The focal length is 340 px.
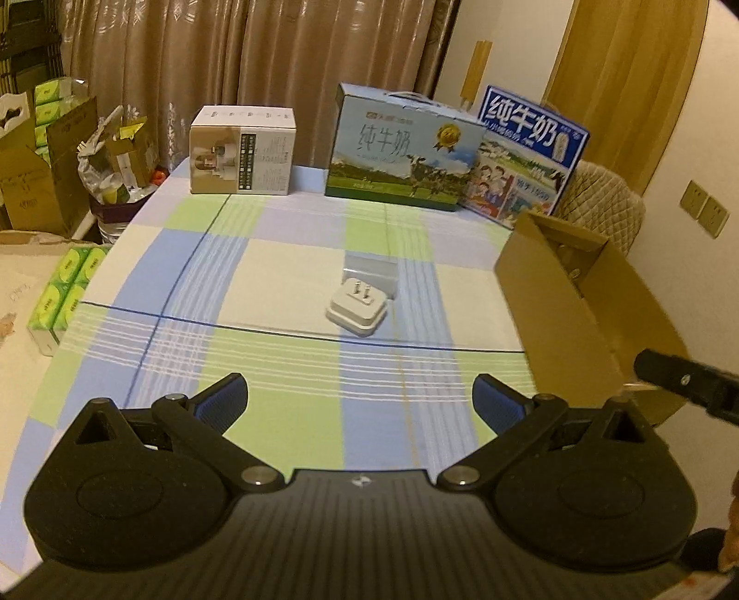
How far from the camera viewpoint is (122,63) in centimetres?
92.0

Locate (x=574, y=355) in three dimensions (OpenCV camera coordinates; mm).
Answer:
(240, 69, 337)

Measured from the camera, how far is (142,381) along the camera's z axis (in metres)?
0.296

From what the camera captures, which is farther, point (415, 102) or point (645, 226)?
point (645, 226)

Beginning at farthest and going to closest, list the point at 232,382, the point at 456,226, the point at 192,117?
1. the point at 192,117
2. the point at 456,226
3. the point at 232,382

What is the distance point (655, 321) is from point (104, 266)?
0.823 m

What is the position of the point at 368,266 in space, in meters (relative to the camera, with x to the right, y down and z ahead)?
(0.006, -0.039, 0.487)

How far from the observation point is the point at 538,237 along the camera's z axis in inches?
17.28

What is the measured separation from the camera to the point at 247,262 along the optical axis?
0.461 m

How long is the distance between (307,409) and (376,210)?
422mm

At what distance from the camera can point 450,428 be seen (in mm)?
342

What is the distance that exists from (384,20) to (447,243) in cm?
109.1

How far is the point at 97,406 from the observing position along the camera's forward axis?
0.071 meters

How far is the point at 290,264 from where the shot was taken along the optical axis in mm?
477

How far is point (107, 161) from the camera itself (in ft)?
2.716

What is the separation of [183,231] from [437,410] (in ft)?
1.446

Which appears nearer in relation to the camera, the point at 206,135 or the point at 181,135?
the point at 206,135

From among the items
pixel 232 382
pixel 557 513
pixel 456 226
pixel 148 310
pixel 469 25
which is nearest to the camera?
pixel 557 513

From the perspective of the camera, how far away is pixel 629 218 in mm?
778

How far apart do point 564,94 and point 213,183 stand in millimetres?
779

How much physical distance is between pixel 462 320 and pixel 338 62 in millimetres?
1232

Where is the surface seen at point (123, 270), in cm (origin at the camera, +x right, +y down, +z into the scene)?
(-33.1, -3.3, 39.1)

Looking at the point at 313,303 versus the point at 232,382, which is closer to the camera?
the point at 232,382
